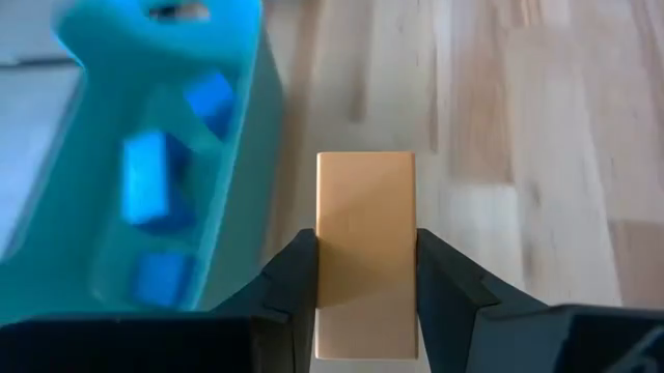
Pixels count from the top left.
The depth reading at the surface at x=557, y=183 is 18.8 cm.
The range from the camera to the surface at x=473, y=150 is 20.5 cm.
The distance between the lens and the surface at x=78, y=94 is 22.4 cm.
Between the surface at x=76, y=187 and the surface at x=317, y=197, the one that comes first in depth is the surface at x=317, y=197.
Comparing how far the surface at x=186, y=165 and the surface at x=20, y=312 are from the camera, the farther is the surface at x=186, y=165.
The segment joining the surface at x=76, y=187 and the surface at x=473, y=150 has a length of 25.8 cm.
